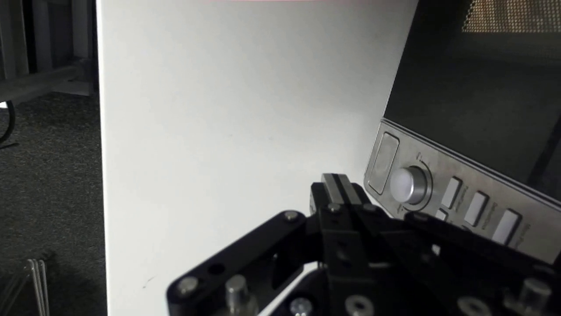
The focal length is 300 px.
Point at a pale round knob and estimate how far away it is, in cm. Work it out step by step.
Pixel: (408, 185)
Edge pixels: (389, 185), (427, 185)
Size in the image = 427 - 389 = 38 px
Physical size ≈ 3.3 cm
Distance from the camera = focal length × physical size / size in the image = 300 × 3.3 / 38 = 26.1 cm
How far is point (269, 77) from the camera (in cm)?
28.4
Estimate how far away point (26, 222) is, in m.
1.24
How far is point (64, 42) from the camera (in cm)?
93.5
